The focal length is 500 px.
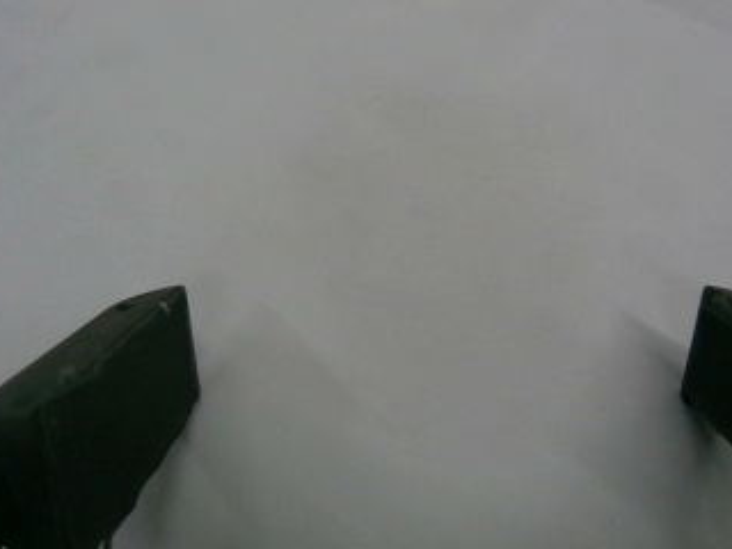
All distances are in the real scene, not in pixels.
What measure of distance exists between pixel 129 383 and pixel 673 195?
0.117 m

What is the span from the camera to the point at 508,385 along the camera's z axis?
0.095m

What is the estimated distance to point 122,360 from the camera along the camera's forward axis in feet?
0.223

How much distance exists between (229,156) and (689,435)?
0.381ft

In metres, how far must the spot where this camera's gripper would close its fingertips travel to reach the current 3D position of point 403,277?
0.010

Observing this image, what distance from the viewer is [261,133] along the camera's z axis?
12.6cm

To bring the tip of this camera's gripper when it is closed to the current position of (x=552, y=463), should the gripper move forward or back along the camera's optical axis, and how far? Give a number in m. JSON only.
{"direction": "back", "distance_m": 0.023}

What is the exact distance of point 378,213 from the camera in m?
0.114

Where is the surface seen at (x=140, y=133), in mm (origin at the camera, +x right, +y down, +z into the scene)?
(-57, -36, 128)

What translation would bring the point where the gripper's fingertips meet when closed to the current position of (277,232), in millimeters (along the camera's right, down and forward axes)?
(-35, -16, 2)

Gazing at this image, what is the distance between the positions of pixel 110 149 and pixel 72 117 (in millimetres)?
17

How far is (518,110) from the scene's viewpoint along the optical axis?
4.93 inches

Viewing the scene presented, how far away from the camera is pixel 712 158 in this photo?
4.56 inches

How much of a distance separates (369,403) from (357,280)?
1.04 inches

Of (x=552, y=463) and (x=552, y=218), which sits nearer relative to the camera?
(x=552, y=463)

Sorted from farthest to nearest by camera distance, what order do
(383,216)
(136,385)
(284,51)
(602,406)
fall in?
(284,51) > (383,216) > (602,406) > (136,385)

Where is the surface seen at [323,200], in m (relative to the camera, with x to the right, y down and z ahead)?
(-0.010, -0.017, 0.117)

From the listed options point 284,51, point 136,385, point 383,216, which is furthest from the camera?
point 284,51

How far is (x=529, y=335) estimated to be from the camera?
0.100m

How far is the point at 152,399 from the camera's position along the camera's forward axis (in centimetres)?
7.4

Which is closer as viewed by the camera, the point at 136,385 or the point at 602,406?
the point at 136,385

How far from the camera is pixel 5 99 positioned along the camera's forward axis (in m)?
0.137

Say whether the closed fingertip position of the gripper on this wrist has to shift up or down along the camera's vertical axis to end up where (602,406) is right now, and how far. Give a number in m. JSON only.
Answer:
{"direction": "down", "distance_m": 0.019}

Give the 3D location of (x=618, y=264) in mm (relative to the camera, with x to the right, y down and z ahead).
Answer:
(55, -2, 105)

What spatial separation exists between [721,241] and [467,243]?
0.057 meters

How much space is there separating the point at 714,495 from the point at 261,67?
142 millimetres

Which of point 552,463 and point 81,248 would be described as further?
point 81,248
